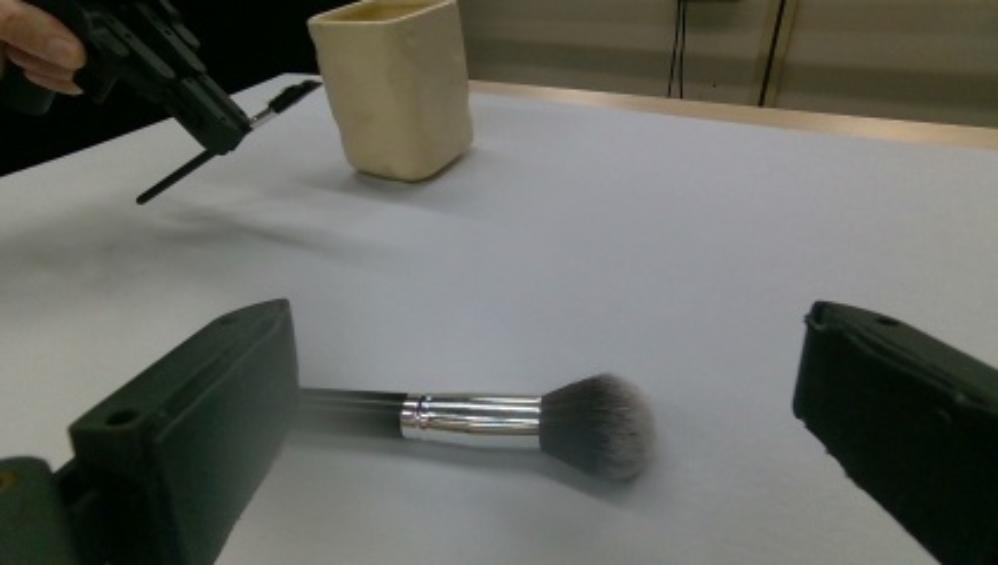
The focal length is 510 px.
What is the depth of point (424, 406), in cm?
18.7
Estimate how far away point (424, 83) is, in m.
0.329
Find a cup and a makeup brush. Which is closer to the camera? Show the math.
Cup: pixel (389, 41), depth ~ 30.4 cm
Makeup brush: pixel (587, 422), depth ~ 16.7 cm
Comparison: 16.7 < 30.4
Closer to the camera: makeup brush
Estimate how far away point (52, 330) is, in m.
0.271
